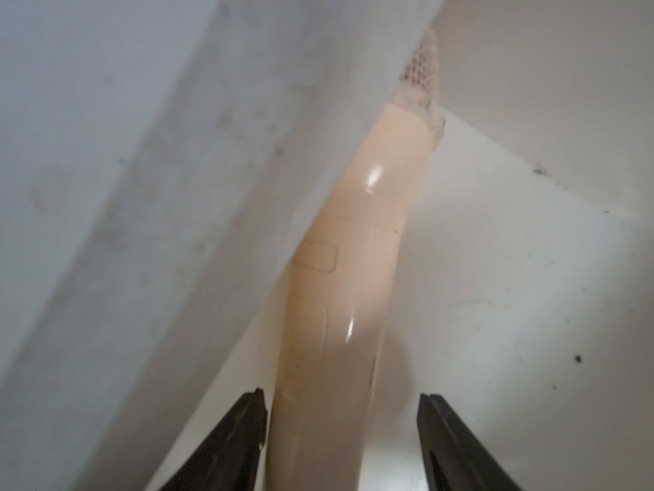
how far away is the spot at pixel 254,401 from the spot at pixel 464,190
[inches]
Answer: Roughly 4.2 inches in a straight line.
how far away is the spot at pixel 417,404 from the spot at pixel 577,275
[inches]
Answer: Roughly 3.3 inches in a straight line.
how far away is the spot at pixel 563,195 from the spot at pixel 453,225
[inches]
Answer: Roughly 1.7 inches in a straight line.
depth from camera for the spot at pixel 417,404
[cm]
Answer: Looks like 12.4 centimeters.
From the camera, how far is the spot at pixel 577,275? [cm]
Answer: That's 10.6 centimeters.
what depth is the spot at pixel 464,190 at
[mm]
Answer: 111 millimeters.
